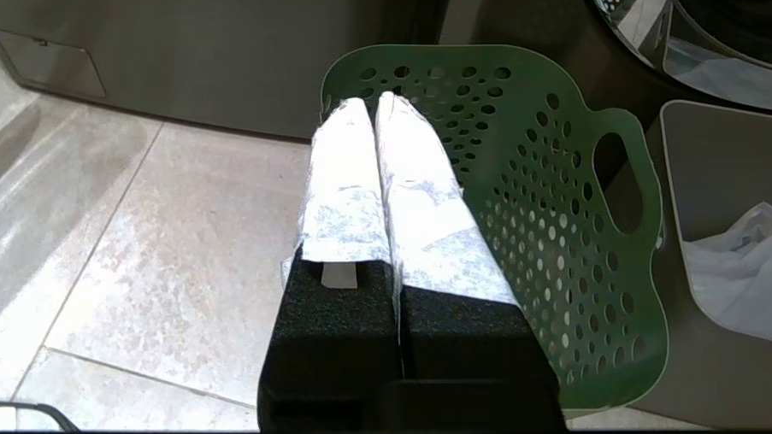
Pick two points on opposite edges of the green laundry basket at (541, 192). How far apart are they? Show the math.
Actual size ≈ 37.4 cm
Edge pixels: (422, 46), (667, 346)
Size in pixels = sqrt((667 - 422)^2 + (346 - 46)^2) = 387 px
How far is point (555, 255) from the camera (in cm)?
65.1
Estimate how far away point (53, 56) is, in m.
0.888
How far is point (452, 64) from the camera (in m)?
0.653
